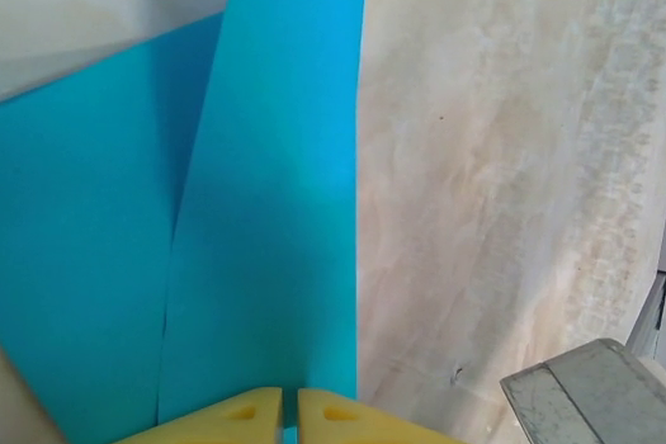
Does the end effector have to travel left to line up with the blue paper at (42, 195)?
Yes.
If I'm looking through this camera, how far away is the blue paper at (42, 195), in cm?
The blue paper at (42, 195) sits about 6 centimetres away.
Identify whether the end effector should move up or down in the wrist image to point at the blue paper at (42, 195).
In the picture, up.
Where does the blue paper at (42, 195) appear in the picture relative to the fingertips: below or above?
The blue paper at (42, 195) appears above the fingertips in the picture.
